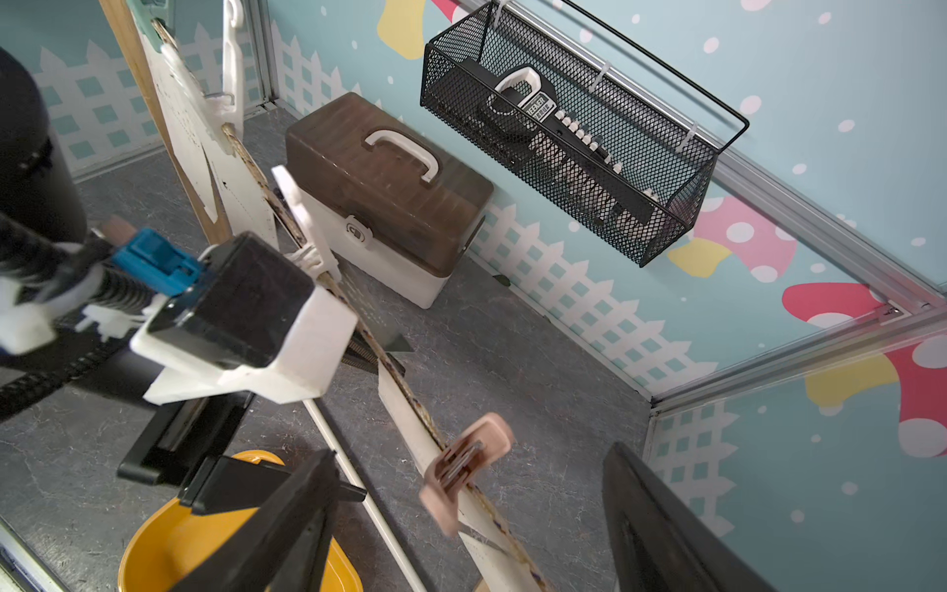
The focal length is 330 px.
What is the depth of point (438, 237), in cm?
50.4
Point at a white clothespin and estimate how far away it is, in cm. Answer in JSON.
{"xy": [218, 107], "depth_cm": 18.7}
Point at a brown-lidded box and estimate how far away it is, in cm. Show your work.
Pixel: (360, 161)
Endpoints: (297, 122), (472, 234)
Size in pixels = sqrt((472 - 297)^2 + (234 - 122)^2) = 208 px
Actual size: about 31.4 cm
Distance from the camera = focal length * actual size / size in pixels = 330 * 31.4 / 208 = 49.8 cm
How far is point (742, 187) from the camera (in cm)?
43.9
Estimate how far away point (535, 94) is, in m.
0.447
